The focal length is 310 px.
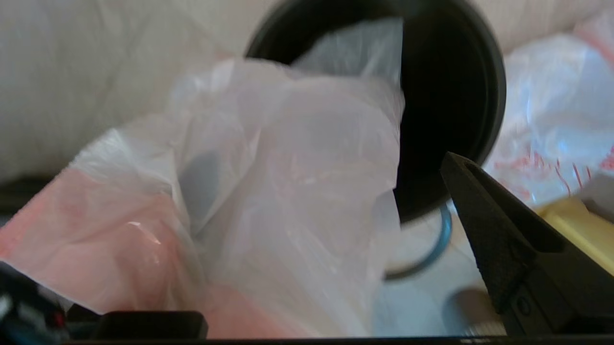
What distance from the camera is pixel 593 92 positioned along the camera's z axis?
15.35 inches

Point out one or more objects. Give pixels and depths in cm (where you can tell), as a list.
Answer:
- new bag (288, 167)
- full trash bag (542, 119): 42.4 cm

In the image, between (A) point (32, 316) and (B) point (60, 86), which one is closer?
(A) point (32, 316)

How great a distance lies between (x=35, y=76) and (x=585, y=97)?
0.870 metres

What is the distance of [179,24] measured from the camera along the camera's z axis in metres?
0.510

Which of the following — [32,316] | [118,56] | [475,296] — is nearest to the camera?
[32,316]

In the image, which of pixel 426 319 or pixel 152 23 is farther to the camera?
pixel 426 319

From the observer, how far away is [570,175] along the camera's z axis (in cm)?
47.5

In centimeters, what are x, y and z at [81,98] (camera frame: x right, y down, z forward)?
(-41.8, -14.0, 56.4)

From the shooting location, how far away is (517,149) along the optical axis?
45.0 cm

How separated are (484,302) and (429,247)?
0.161 metres

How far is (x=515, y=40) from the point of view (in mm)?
485

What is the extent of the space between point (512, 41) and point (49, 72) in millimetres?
793

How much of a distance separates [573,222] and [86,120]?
89.9 centimetres

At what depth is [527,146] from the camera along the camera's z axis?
444 millimetres

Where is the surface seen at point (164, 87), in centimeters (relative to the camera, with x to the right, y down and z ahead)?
(-25.7, -15.5, 55.1)

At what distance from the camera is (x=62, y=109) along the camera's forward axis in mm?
573

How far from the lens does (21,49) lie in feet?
1.762
